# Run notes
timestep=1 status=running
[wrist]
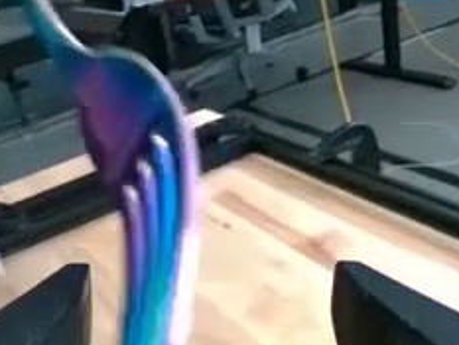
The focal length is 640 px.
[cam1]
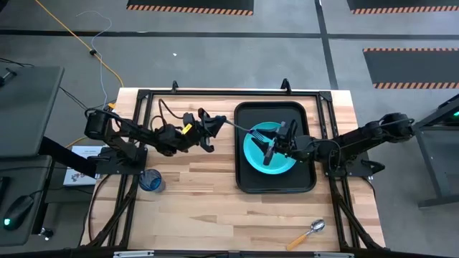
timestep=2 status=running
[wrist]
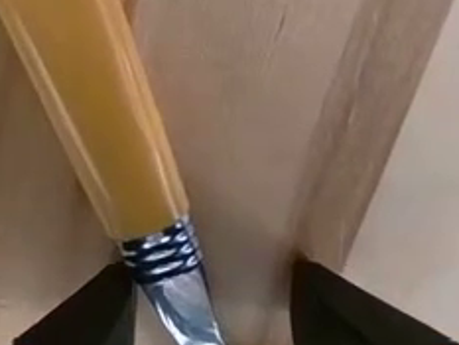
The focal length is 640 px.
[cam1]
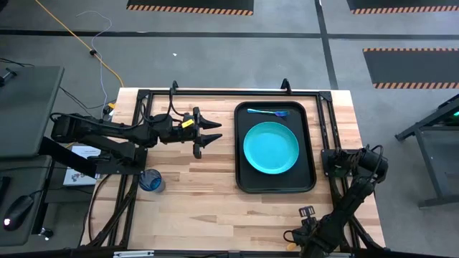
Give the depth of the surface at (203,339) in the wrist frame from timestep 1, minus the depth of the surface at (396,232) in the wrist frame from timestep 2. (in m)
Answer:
0.344 m.
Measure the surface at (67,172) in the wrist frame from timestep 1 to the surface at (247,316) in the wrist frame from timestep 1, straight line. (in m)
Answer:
0.383 m.
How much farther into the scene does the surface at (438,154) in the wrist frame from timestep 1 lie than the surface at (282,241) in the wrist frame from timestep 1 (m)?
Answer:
2.149 m.
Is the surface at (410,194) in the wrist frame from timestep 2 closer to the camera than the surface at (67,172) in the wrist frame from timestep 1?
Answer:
Yes.
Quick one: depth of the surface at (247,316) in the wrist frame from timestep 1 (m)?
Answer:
0.470 m.
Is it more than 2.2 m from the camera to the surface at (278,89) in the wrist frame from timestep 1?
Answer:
Yes.
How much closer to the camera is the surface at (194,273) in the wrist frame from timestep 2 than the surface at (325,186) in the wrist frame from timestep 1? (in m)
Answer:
0.532 m.
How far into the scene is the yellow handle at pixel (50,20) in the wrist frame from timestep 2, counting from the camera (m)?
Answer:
0.082 m.
